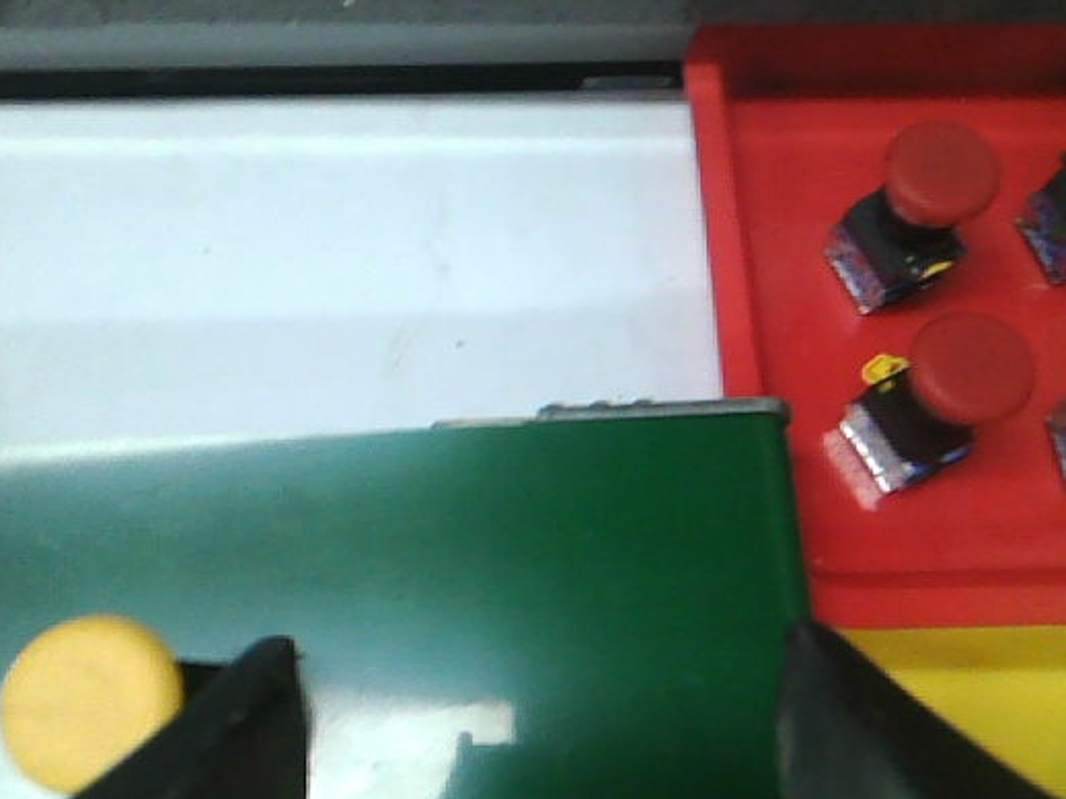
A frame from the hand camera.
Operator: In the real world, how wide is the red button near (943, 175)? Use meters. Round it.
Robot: 0.04
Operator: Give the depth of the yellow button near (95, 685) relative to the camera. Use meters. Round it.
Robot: 0.23
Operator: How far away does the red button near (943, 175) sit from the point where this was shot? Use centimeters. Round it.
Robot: 33
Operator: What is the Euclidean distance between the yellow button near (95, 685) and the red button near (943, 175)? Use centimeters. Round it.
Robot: 29
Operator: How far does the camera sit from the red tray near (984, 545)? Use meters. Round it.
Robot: 0.37
